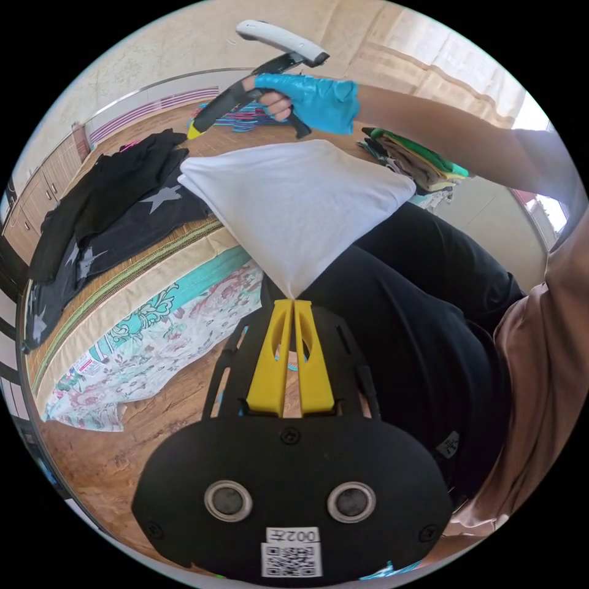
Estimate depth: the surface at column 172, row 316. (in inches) It's about 8.2 inches away.
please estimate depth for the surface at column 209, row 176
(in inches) Approximately 9.1 inches.
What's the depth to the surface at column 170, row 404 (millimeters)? Estimated at 559 millimeters.
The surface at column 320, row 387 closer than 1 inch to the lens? No.
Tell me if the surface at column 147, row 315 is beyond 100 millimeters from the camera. Yes.
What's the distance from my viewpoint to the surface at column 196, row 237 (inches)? It's roughly 7.9 inches from the lens.
